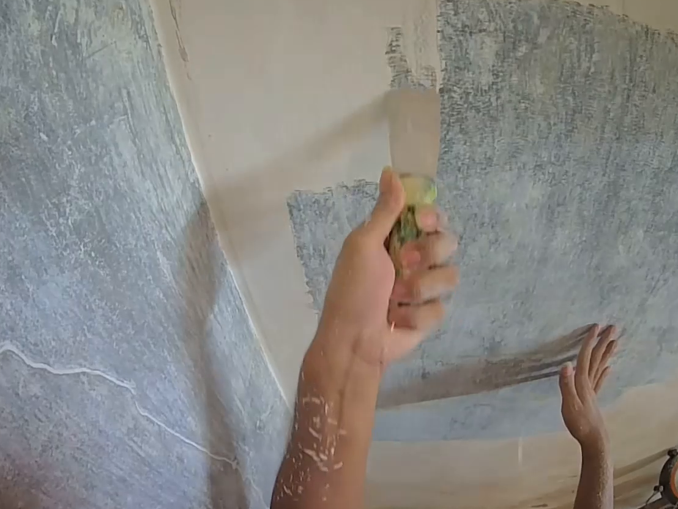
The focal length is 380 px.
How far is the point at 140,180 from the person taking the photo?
0.848 feet

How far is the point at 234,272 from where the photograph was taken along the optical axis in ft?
1.380

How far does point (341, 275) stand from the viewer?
0.238 meters

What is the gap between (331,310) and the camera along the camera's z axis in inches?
9.41

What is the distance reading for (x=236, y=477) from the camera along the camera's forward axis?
1.285ft

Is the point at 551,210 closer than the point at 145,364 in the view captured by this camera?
No

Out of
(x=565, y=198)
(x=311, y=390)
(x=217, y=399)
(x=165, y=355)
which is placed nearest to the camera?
(x=311, y=390)

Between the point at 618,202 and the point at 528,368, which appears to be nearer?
the point at 618,202

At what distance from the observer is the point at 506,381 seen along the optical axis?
0.515 m

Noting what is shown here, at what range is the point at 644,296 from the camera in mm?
370

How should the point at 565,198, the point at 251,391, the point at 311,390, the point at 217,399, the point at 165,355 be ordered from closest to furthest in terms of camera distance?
the point at 311,390 < the point at 165,355 < the point at 565,198 < the point at 217,399 < the point at 251,391

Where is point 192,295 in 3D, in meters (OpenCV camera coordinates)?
(-0.138, 0.036, 0.334)

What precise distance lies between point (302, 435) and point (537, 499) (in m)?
1.215

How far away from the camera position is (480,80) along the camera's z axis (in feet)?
0.863

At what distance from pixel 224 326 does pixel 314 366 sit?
0.187 m

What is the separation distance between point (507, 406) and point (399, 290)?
462mm

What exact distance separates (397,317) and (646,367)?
0.554 m

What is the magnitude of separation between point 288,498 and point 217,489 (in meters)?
0.122

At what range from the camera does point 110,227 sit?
227mm

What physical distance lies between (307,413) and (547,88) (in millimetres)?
323

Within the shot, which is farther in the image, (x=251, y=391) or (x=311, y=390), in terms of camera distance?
(x=251, y=391)

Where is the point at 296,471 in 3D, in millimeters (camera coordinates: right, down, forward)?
(-36, 177, 273)

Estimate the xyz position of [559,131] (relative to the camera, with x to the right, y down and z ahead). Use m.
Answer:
(0.189, -0.113, 0.276)
